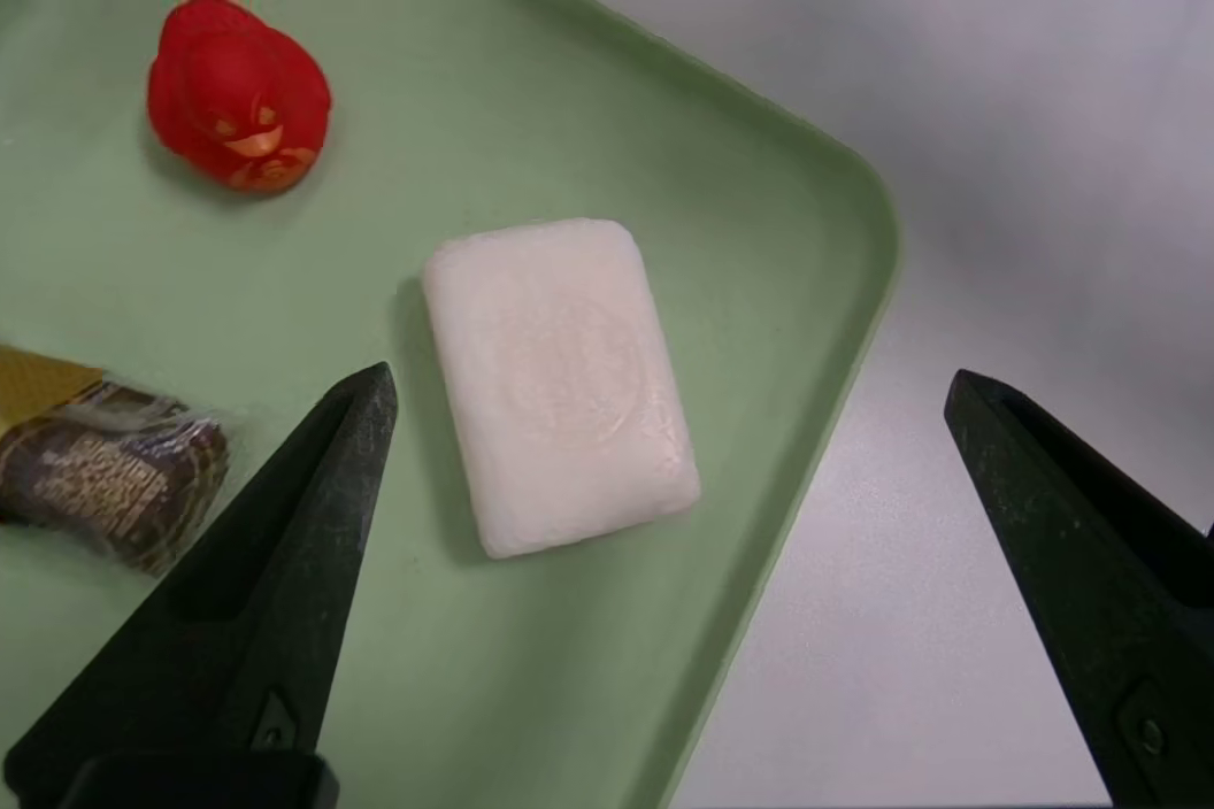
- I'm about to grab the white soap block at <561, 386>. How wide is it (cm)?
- Best guess: 5.8 centimeters.
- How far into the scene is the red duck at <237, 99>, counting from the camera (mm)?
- Somewhere near 177 millimeters.
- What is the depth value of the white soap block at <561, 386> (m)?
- 0.189 meters or so.
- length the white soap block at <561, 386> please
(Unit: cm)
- Approximately 8.3 centimeters.
